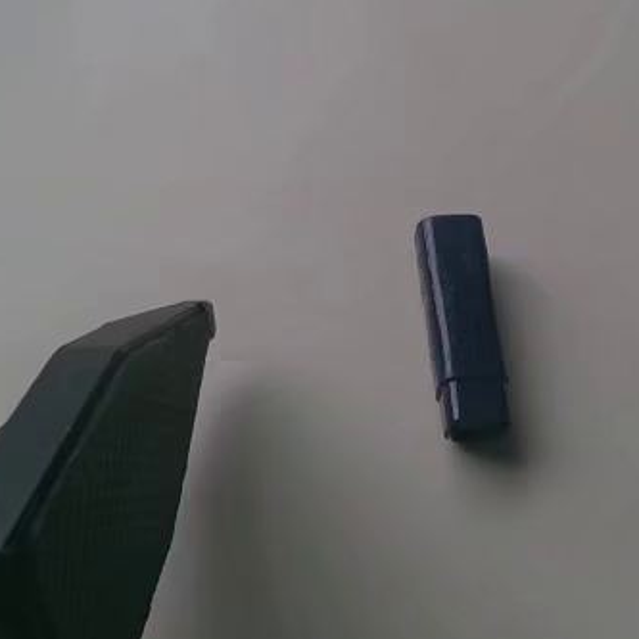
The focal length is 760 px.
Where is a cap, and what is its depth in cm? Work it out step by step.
Pixel: (459, 323)
Opposite edges: (445, 215), (479, 439)
Apparent size = √((479 - 445)² + (439 - 215)²) = 227 px
True size ≈ 3.3 cm
Depth = focal length × true size / apparent size = 760 × 3.3 / 227 = 11.0 cm
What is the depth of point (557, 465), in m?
0.10
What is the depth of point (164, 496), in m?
0.08
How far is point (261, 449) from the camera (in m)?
0.10
